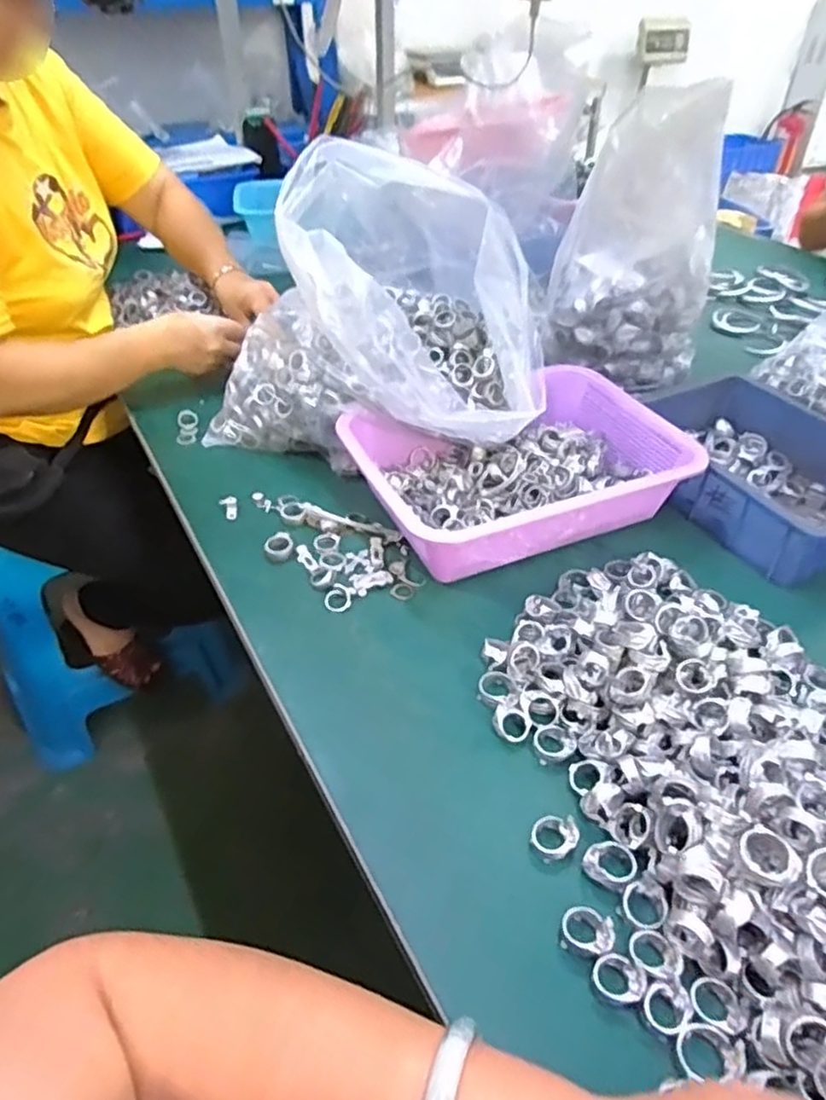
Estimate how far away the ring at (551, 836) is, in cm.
42.3
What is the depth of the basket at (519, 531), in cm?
66.3
